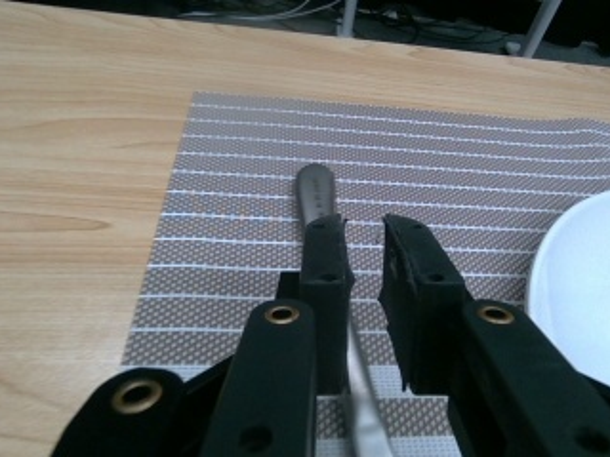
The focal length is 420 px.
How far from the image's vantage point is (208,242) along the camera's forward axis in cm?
16.4

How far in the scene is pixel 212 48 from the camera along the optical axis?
257mm

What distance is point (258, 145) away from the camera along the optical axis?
8.00 inches

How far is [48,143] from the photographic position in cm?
19.1

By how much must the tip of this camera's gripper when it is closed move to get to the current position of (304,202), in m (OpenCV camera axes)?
(-0.015, -0.019, 0.063)

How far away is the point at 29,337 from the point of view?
13.4 cm

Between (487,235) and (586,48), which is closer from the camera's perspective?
(487,235)

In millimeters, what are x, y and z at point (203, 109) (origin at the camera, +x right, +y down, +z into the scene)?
(-53, -62, 218)

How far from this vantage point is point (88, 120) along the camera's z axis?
0.203 meters

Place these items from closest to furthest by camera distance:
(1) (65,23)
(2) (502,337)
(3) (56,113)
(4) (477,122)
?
1. (2) (502,337)
2. (3) (56,113)
3. (4) (477,122)
4. (1) (65,23)

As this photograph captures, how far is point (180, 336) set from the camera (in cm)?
13.9

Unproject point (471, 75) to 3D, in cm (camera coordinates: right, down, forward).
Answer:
(11.1, -10.2, 27.0)

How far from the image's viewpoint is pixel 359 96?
24.0 cm

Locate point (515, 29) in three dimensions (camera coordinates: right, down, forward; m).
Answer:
(0.933, -0.882, 1.783)

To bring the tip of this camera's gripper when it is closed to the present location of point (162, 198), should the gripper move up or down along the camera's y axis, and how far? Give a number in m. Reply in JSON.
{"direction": "up", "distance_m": 0.020}

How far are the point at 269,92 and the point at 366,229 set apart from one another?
10.6 centimetres

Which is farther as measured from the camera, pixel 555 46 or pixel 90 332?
pixel 555 46

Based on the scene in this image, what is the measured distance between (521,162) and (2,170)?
9.66 inches

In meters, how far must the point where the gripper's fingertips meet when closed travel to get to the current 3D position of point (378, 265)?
0.054

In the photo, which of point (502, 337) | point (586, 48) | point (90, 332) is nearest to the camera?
point (502, 337)

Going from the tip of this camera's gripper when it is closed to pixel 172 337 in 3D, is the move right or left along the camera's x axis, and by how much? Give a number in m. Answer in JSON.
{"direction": "left", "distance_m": 0.058}

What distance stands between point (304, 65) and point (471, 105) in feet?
0.345

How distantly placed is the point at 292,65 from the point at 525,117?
145mm

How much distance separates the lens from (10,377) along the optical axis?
12.6 cm

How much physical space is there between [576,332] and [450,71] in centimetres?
19.1

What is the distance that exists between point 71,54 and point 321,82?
5.60 inches

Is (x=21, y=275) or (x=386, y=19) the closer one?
(x=21, y=275)
